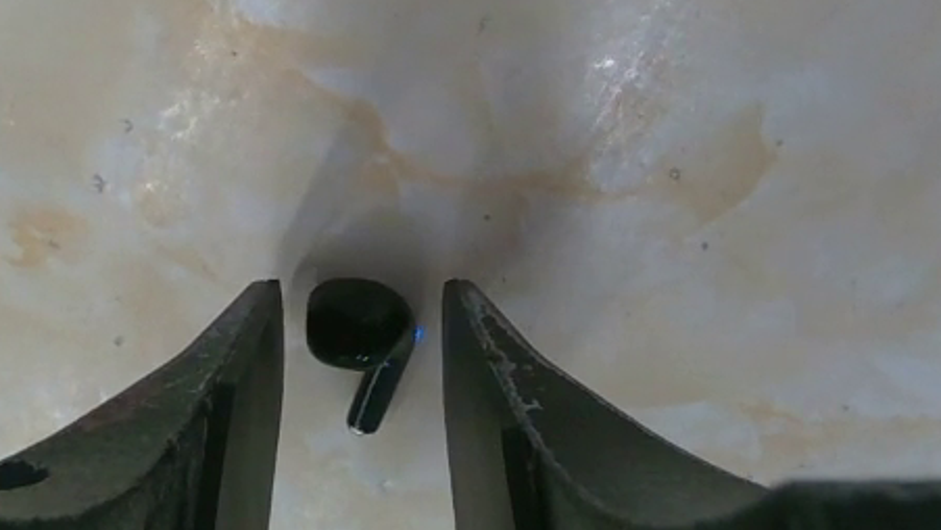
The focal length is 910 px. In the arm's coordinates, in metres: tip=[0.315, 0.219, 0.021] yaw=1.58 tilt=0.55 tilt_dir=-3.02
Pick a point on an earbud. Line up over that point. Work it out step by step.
Earbud: at (364, 332)
Where the gripper would land: (363, 292)
Offset right in the picture ≈ 0.000 m
Offset up in the picture ≈ -0.007 m
Picture right, in the arm's axes = (cos(yaw), sin(yaw)) = (cos(1.58), sin(1.58)) = (-0.009, 1.000)
Picture up, in the arm's axes = (-sin(yaw), cos(yaw)) = (-1.000, -0.009)
Move = offset right * picture right + offset up * picture up = 0.000 * (-0.009, 1.000) + (-0.007) * (-1.000, -0.009) = (0.007, 0.000) m
Goal = tip + move = (0.315, 0.219) + (0.007, 0.000) = (0.322, 0.219) m
Distance to move = sqrt(0.007^2 + 0.000^2) = 0.007 m
Lined up before moving (within 0.02 m)? 0.007 < 0.02, so yes
